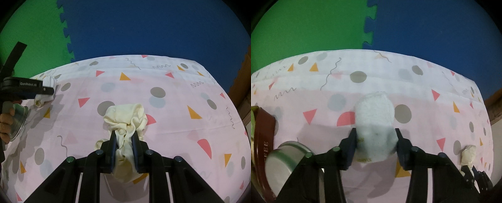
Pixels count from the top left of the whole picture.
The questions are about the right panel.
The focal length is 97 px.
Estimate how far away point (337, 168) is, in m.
0.055
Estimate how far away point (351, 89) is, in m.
0.159
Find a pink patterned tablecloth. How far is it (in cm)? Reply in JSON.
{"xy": [423, 93], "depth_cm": 17.8}
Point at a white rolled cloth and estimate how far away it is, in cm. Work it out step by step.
Pixel: (375, 118)
Edges: (355, 127), (393, 127)
Size in the image = 393 - 355 = 38 px
Real size ≈ 4.3 cm
Depth = focal length × real size / size in the image = 97 × 4.3 / 38 = 11.0 cm
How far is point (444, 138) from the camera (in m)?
0.141
